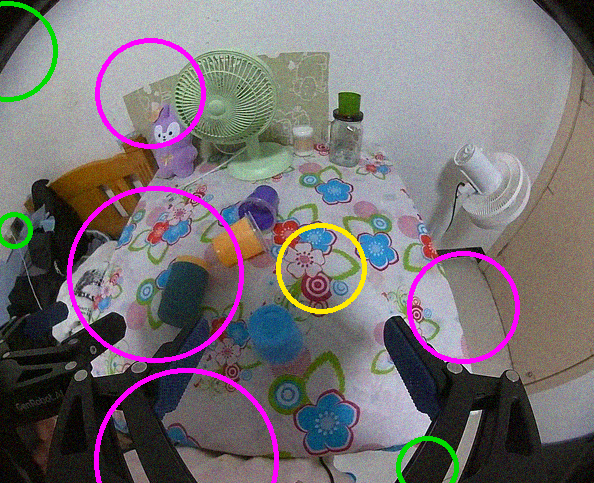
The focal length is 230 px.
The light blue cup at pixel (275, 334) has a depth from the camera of 247 millimeters.
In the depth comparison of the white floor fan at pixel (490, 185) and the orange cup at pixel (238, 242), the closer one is the orange cup.
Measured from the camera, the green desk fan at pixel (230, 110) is 378 millimeters away.
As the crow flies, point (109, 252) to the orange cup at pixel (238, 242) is 631 millimeters.
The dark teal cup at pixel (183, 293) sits 318 millimeters from the camera.
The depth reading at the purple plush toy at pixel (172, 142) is 531 millimeters.
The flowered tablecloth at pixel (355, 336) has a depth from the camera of 314 millimeters.
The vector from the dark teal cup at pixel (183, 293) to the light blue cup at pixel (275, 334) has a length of 168 millimeters.
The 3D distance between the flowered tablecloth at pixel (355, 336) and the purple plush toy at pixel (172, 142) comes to 635 millimeters.
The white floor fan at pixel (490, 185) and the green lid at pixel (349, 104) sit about 519 millimeters from each other.
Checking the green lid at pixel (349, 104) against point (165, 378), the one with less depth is point (165, 378).
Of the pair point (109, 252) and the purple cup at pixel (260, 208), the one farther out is point (109, 252).
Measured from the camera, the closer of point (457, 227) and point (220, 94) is point (220, 94).
